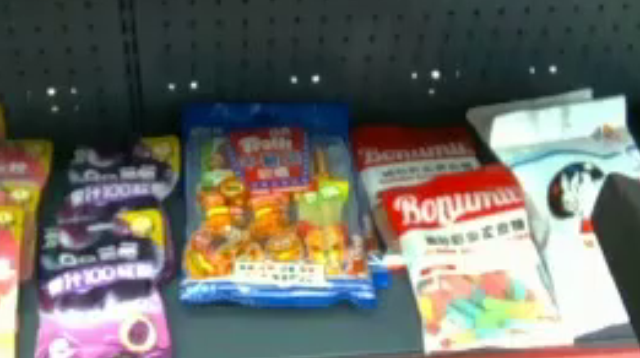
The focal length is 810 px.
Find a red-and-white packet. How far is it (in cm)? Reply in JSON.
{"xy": [457, 217], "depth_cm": 68.0}
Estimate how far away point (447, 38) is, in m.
0.757
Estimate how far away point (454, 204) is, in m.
0.686
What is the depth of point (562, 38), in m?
0.772
